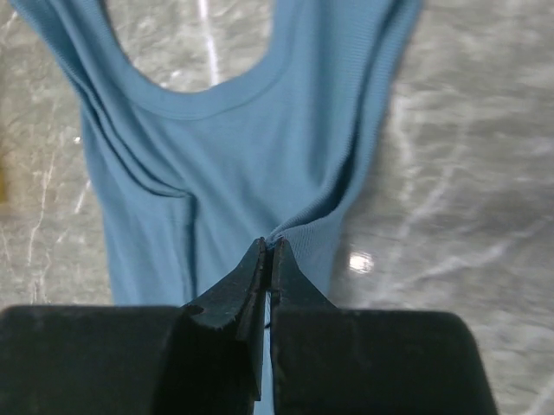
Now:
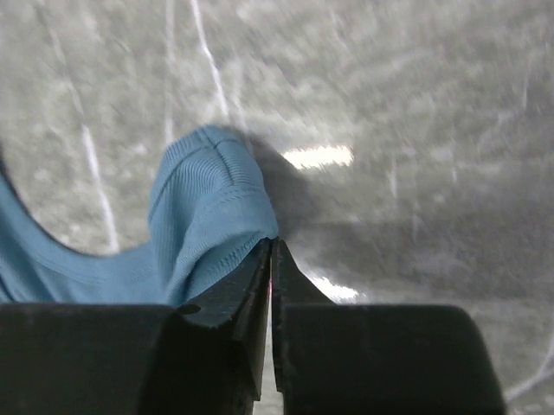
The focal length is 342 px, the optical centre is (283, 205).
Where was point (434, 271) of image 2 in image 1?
[540, 86]
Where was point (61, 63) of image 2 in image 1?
out of view
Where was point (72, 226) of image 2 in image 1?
[171, 73]
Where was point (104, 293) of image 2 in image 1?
[200, 133]
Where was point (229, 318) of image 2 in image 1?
on the gripper
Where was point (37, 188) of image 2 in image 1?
[138, 36]
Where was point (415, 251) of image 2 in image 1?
[523, 67]
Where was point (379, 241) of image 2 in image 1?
[488, 61]
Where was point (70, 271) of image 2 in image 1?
[166, 115]
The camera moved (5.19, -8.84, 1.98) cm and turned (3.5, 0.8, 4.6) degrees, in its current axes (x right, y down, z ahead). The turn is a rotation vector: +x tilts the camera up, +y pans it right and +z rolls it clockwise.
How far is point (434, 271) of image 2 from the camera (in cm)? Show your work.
Same point in image 1: (540, 86)
Lens distortion: small
Corrected for the turn = (540, 86) rotated by (-3.5, -0.8, -4.6) degrees = (518, 91)
Parallax in y = 91 - 271 = -180 px
Pixels from centre = 91 - 205 = -114 px
Depth = (focal length * move down - pixels from centre * move ahead) / parallax = (342 * (-8.84) - (-114) * 1.98) / (-180) = (-3023.28 - (-225.72)) / (-180) = -2797.56 / (-180) = 15.5 cm
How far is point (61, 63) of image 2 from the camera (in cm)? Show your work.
Same point in image 1: out of view, so can't triangulate
Depth ~ 21.0 cm
